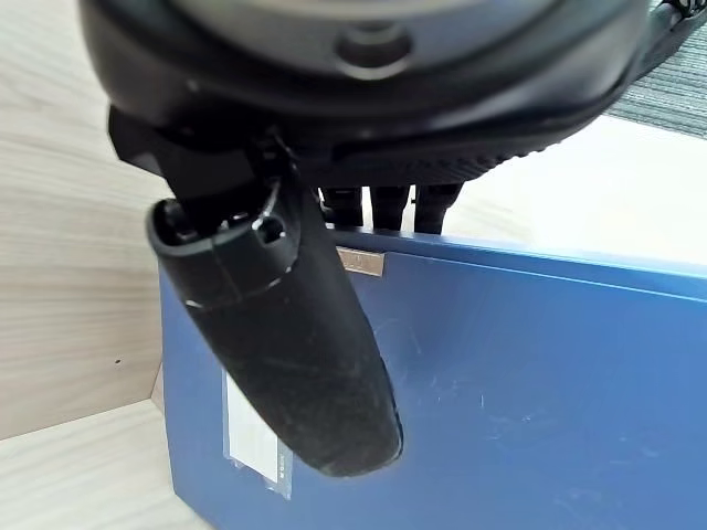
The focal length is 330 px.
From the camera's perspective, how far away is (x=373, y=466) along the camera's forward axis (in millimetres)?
90

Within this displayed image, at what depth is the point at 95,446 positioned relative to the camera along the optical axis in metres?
0.27

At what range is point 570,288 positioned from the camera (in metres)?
0.10

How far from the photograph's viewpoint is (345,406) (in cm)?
7.7

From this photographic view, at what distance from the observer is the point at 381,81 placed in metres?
0.05

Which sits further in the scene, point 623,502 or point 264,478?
point 264,478

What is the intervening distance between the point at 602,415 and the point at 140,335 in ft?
1.11

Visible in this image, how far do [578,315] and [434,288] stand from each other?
41 millimetres

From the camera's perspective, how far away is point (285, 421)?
73 mm

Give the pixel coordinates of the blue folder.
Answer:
(530,387)

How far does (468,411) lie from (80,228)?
0.27m

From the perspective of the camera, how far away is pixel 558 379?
10.0 cm

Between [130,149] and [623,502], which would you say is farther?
[623,502]

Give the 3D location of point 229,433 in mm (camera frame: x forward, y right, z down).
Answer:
(202, -75, 95)

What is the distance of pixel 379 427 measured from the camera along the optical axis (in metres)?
0.08

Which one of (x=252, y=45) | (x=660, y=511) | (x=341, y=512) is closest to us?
(x=252, y=45)

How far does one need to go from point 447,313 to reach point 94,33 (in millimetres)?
104

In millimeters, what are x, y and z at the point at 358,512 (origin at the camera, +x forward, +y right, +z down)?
(152, 2, 107)
